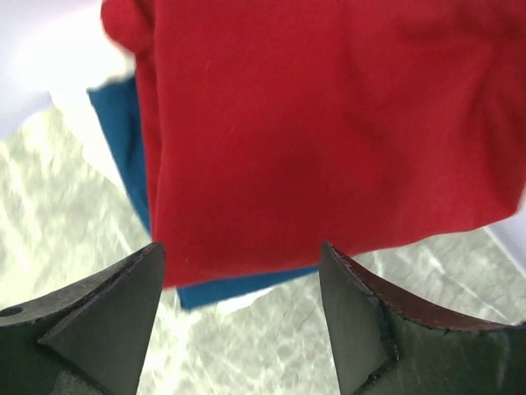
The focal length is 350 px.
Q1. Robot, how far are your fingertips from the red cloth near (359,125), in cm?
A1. 11.4 centimetres

